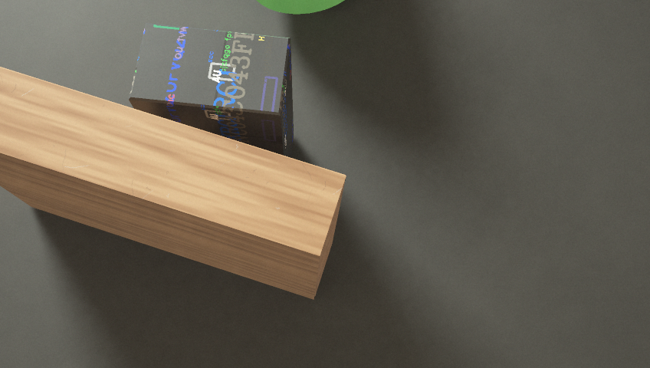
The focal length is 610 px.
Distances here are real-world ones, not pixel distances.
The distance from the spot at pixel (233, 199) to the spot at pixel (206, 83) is 2.0 inches.
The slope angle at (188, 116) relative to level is 90°.
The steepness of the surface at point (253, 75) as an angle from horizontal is 0°.
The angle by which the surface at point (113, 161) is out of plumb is 90°.
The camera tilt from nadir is 19°.
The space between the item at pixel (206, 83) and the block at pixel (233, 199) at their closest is 0.2 inches.
